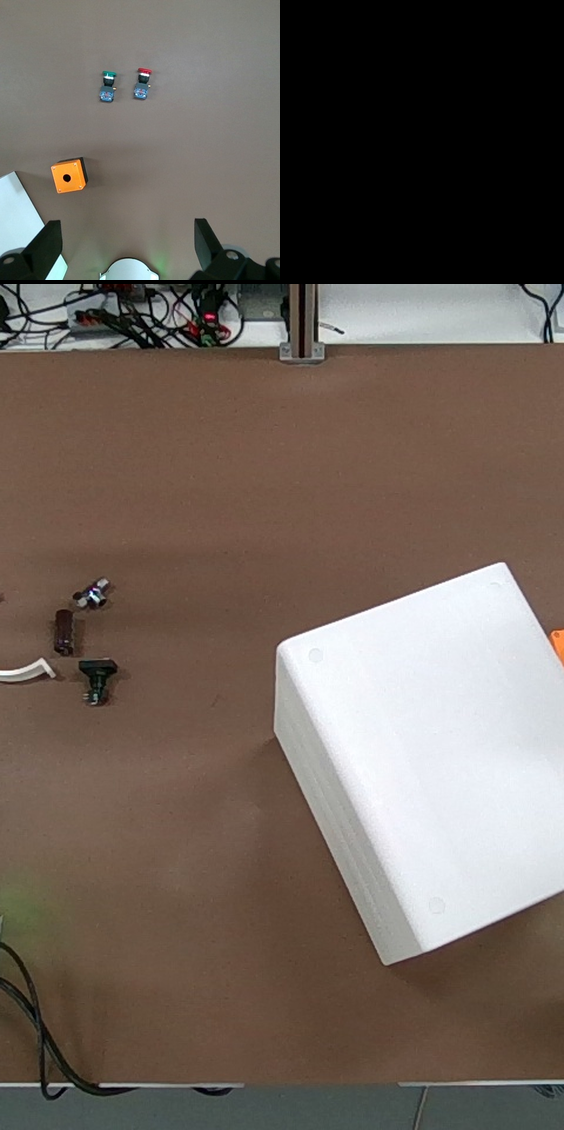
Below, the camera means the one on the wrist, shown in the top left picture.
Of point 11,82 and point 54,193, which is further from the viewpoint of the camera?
point 54,193

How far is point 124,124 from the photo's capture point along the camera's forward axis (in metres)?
0.642

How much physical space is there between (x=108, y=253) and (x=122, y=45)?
62.5cm

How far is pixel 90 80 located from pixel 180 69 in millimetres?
248

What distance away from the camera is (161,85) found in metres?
0.621

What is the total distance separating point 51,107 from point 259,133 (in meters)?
0.596

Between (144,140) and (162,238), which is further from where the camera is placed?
(162,238)

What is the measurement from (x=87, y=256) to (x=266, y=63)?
0.780 metres

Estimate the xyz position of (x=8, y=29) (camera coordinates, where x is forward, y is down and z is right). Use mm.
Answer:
(609, -298, -356)

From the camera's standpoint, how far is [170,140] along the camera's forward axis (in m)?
0.645

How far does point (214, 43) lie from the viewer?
598 millimetres

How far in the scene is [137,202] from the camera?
2.232 ft

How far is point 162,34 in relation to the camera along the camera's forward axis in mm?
598

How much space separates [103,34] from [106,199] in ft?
1.533

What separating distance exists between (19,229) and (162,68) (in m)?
0.568

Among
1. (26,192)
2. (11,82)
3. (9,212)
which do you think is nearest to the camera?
(9,212)

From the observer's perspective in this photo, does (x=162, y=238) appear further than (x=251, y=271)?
Yes

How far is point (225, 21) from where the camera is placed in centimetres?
58.8

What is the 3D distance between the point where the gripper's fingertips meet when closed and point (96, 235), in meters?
0.603

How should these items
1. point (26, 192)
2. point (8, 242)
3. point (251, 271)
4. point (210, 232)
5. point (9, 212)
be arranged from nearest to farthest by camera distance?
point (251, 271) < point (210, 232) < point (8, 242) < point (9, 212) < point (26, 192)

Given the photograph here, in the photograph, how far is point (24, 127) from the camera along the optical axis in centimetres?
65.3

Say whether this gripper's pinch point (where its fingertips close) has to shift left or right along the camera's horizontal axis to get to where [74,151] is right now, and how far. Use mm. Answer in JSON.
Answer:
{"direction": "left", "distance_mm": 181}

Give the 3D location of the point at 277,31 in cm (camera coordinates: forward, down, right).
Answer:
(58.7, -28.8, 36.5)

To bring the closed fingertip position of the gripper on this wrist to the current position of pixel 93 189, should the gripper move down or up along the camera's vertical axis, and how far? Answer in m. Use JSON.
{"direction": "down", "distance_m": 0.087}

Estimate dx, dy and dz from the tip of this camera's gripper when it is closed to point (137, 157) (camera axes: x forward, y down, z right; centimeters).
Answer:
(49.3, -0.9, 0.1)

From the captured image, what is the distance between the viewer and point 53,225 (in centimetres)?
13.9

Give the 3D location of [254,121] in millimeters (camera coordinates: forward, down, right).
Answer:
(629, -53, 323)
